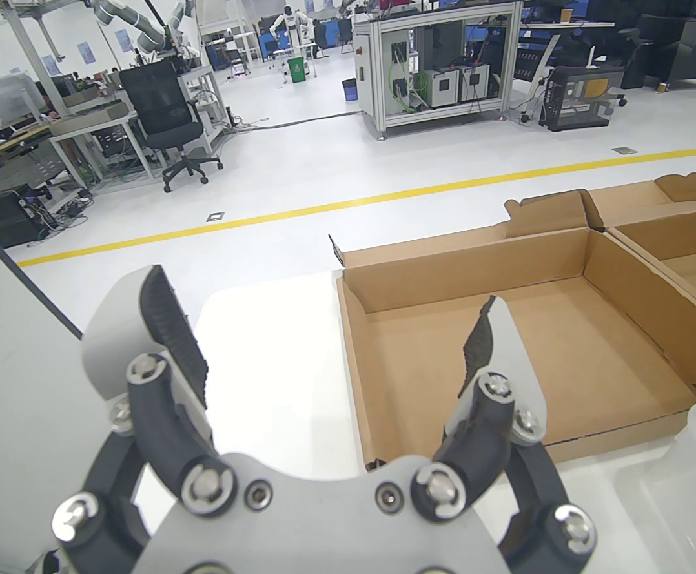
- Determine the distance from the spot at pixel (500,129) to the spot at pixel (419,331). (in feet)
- Roughly 9.7 feet in a straight line.
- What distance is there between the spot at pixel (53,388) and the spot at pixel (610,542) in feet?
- 2.2 feet or so.
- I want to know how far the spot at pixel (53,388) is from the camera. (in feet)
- That's 1.4 feet.
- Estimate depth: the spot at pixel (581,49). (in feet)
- Roughly 8.3 feet from the viewpoint.
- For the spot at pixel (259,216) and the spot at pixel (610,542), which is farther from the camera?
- I think the spot at pixel (259,216).
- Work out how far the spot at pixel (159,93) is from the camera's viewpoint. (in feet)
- Roughly 8.2 feet from the viewpoint.
